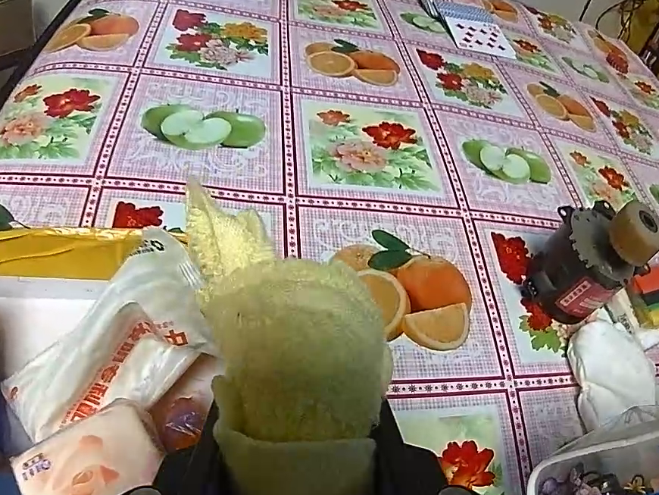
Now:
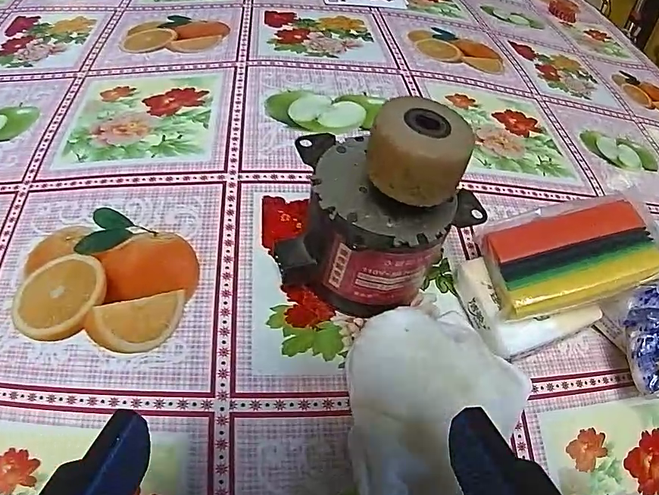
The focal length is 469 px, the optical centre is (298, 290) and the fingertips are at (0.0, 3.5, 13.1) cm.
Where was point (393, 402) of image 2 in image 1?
[605, 378]
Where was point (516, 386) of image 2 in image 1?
[653, 370]
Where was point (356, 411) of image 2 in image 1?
[587, 386]
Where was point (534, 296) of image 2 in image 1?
out of view
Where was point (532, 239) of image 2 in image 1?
[657, 279]
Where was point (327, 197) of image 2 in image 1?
[582, 252]
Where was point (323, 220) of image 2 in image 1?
[576, 266]
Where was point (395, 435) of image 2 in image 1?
[608, 398]
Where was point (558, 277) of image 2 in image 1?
out of view
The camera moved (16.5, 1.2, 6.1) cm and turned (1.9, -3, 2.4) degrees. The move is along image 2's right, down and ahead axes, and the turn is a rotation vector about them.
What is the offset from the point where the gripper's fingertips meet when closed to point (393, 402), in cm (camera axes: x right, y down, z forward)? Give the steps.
In image 1: (605, 378)
Lens distortion: too large to triangulate
Depth: about 16.2 cm
Right of the camera: about 3.4 cm
Down from the camera: about 4.0 cm
From the fingertips = (right, down, depth) - fingertips = (3.4, 4.0, 16.2) - (0.0, 3.5, 13.1) = (3.4, 0.5, 3.1) cm
If I closed now, would that point be between the fingertips? no
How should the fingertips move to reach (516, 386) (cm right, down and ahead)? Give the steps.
In image 1: (653, 370)
Lens distortion: too large to triangulate
Depth: about 16.1 cm
Right of the camera: about 8.3 cm
Down from the camera: about 3.6 cm
From the fingertips = (right, down, depth) - fingertips = (8.3, 3.6, 16.1) - (0.0, 3.5, 13.1) = (8.3, 0.1, 3.0) cm
If I closed now, would that point be between the fingertips? no
